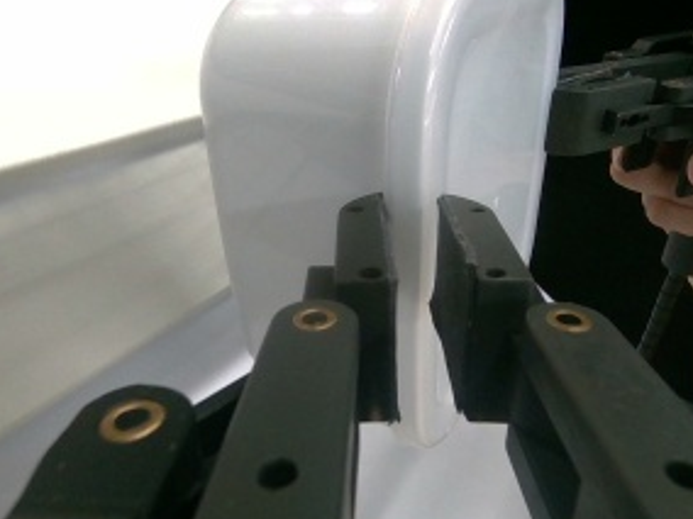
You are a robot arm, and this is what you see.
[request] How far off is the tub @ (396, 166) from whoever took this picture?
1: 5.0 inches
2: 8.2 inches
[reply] 1
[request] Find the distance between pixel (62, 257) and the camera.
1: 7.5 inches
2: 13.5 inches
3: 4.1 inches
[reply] 2
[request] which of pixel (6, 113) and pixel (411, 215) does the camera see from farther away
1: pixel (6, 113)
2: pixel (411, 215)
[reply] 1
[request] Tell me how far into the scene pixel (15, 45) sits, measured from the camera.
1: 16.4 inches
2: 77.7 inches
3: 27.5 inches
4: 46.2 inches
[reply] 1
